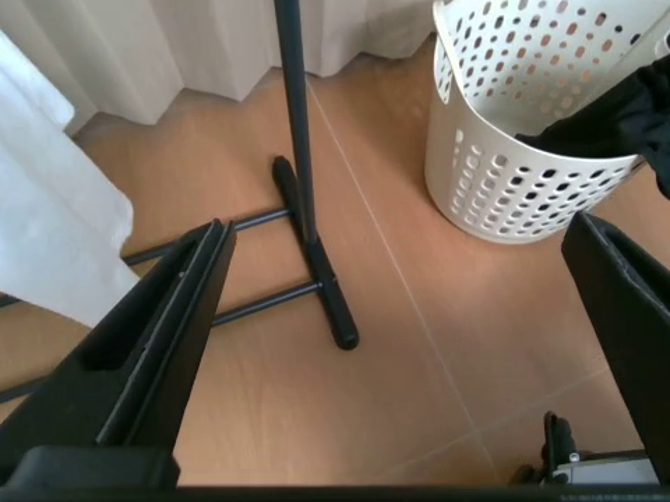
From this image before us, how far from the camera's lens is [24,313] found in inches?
32.50

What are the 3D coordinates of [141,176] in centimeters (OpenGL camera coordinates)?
(-38.7, 15.1, -94.7)

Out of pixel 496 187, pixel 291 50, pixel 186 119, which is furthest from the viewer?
pixel 186 119

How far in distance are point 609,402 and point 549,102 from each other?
1.942 feet

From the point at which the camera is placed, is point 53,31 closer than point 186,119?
Yes

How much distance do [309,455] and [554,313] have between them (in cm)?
50.2

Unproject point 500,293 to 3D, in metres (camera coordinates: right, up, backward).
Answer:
(0.309, -0.079, -0.840)

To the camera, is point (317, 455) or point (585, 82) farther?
point (585, 82)

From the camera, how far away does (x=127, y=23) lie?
0.79 metres

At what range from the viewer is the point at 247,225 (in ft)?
2.90

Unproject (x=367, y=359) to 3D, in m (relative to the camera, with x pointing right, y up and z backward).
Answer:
(0.057, -0.186, -0.791)

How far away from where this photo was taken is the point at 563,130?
703 mm

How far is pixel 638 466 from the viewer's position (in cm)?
49.4

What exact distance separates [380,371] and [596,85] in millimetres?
664

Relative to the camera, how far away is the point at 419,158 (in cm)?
97.1

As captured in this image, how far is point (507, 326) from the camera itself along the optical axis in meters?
0.81

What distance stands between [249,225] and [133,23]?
15.40 inches

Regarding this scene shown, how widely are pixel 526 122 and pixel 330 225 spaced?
1.585 feet

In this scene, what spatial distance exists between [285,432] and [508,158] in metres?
0.54

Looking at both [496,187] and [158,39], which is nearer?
[496,187]

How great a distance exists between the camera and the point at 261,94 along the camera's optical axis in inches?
41.01

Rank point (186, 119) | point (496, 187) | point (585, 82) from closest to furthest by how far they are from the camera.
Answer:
point (496, 187), point (585, 82), point (186, 119)

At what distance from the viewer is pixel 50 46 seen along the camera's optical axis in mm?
791
